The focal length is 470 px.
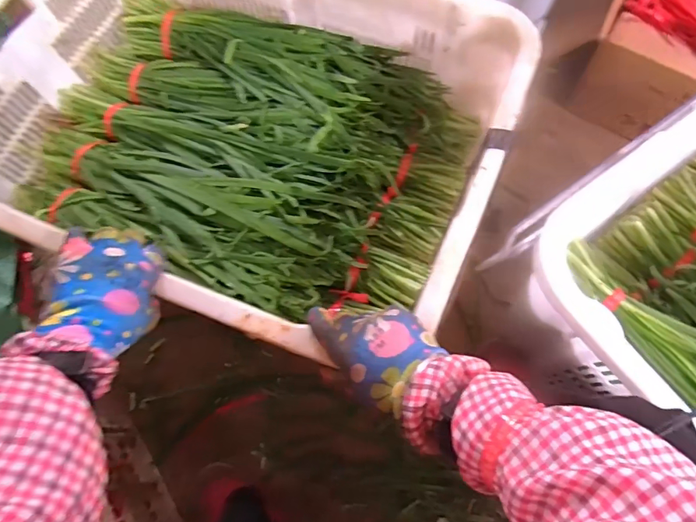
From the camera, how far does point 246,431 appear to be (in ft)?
2.381

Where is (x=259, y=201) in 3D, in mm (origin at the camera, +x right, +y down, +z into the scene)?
(-110, -75, 604)

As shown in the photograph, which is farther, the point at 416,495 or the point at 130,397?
the point at 130,397

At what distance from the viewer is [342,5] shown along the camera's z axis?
648 mm

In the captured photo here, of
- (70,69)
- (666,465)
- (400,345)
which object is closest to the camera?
(666,465)

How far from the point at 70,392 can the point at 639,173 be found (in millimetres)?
636

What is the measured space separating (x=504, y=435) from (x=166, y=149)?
0.572 m

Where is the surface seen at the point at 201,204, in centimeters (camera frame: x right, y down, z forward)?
(-18.0, -7.1, 59.6)

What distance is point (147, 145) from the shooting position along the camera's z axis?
681mm

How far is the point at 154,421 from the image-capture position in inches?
29.20

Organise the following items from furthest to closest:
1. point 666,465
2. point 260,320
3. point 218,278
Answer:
point 218,278 > point 260,320 > point 666,465

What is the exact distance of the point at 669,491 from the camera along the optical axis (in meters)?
0.228

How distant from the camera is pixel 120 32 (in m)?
0.770

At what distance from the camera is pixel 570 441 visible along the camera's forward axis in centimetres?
27.8

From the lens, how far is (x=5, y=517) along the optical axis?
0.245 meters

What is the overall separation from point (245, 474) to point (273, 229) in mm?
380

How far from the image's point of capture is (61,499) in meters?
0.270

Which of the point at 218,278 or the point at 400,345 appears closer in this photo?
the point at 400,345

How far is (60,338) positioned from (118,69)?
54.2 cm

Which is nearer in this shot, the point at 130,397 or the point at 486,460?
the point at 486,460

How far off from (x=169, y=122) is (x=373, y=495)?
0.615m

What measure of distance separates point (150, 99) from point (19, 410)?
1.804 feet

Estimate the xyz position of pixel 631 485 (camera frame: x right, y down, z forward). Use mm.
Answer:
(146, 116, 237)
